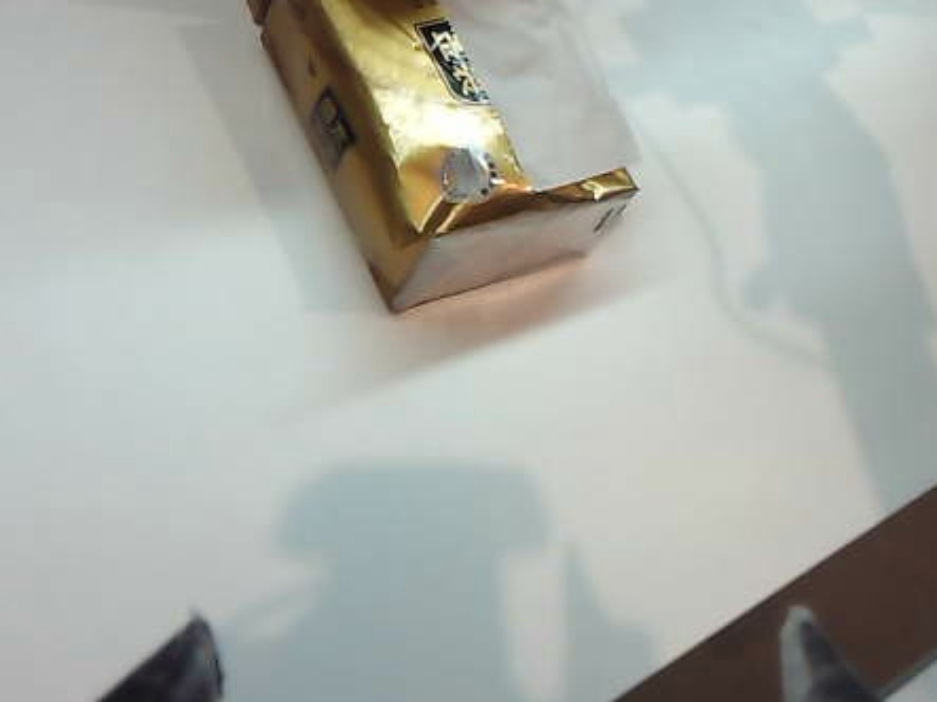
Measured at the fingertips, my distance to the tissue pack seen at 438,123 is 0.28 meters.
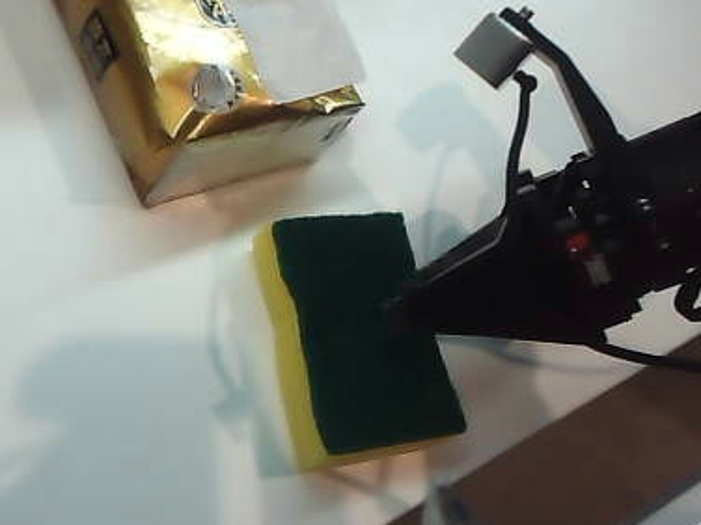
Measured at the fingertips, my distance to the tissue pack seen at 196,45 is 0.28 meters.
